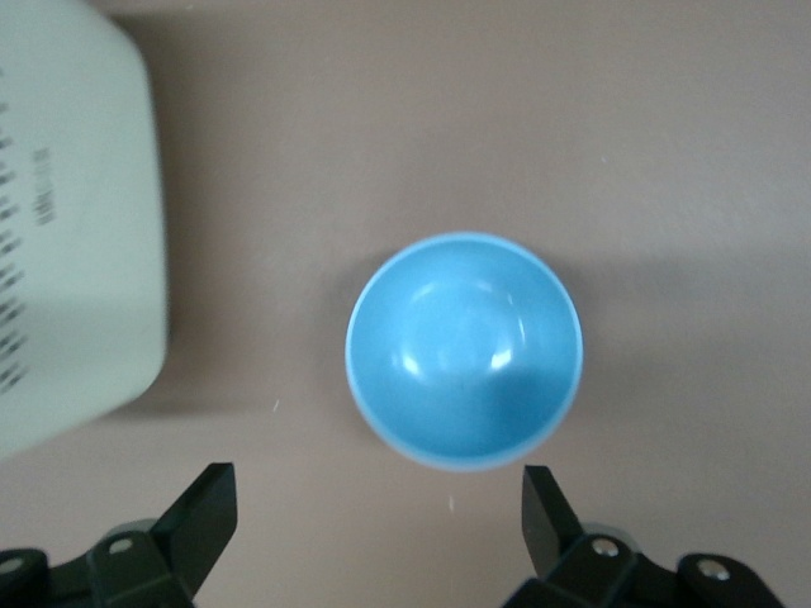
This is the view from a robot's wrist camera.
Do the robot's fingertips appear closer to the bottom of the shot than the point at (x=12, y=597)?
no
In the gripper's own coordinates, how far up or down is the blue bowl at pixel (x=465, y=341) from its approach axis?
2.7 centimeters up
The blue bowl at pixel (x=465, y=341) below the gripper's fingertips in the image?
no
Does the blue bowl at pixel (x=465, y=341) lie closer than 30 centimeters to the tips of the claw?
yes
